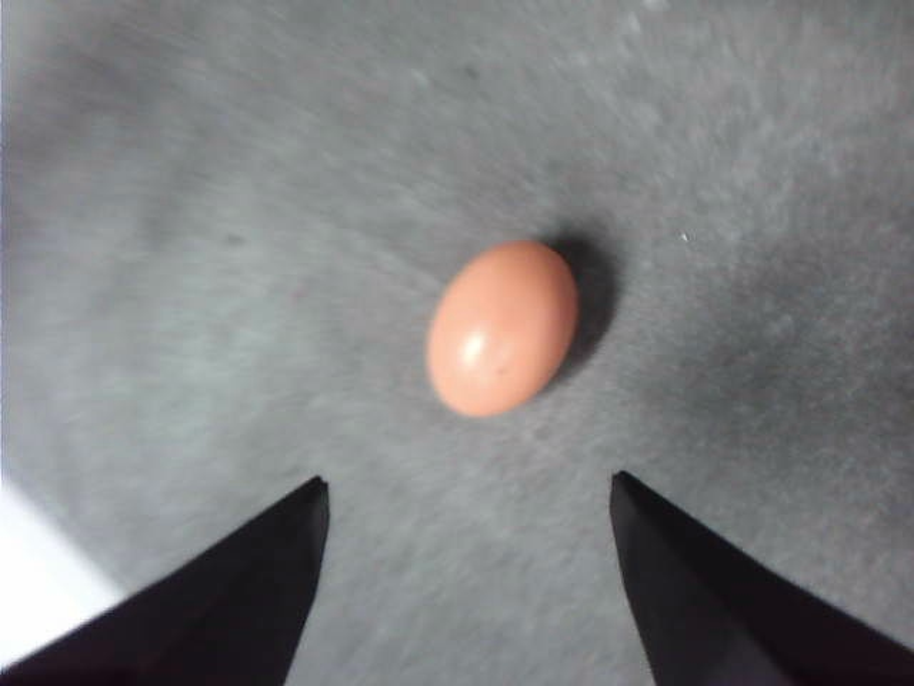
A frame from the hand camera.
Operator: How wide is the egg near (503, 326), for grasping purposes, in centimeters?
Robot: Roughly 5.8 centimeters.
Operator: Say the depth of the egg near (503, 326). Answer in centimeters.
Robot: The egg near (503, 326) sits about 19.0 centimeters away.
